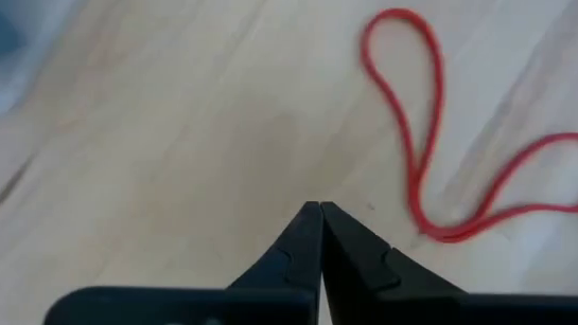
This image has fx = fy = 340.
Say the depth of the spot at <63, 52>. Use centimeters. 11.7 centimetres
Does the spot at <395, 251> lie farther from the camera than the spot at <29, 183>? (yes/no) No
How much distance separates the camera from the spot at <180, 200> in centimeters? 12.5 centimetres
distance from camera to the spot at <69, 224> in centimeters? 12.2 centimetres
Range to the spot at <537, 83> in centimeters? 13.2 centimetres
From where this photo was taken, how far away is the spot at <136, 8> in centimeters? 11.8 centimetres
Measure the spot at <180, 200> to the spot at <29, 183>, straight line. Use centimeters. 5.5 centimetres
